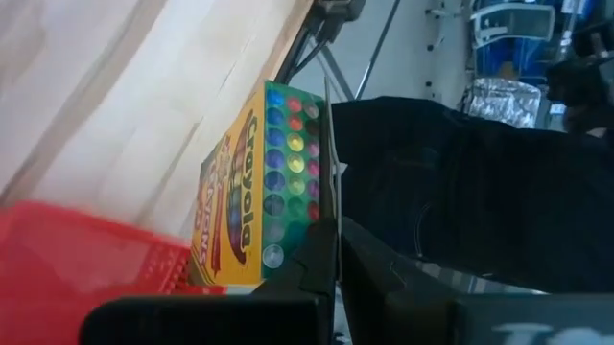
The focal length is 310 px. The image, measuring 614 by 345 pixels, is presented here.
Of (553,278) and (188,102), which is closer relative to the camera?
(188,102)

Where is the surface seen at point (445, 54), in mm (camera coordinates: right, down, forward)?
(1533, -1364, 3464)

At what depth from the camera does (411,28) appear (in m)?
2.820

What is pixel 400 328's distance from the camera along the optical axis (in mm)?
52

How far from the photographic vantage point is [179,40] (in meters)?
0.244

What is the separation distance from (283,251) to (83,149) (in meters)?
0.181

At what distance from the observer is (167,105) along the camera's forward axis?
244mm

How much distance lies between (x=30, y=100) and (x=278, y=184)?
174 mm

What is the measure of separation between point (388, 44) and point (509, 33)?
142.0 centimetres

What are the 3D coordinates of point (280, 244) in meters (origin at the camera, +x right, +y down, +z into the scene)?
(-0.009, 0.021, 0.095)

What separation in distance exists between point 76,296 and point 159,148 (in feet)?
0.384

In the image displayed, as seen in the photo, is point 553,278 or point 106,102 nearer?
point 106,102

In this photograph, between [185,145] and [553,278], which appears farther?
[553,278]

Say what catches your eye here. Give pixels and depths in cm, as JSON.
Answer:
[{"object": "Crayola box", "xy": [258, 187], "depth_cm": 10.3}]

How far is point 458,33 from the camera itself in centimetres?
339.6

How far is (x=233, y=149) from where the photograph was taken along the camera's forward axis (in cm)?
13.4

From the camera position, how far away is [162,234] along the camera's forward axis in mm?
260

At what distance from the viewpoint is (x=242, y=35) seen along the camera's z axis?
293 millimetres
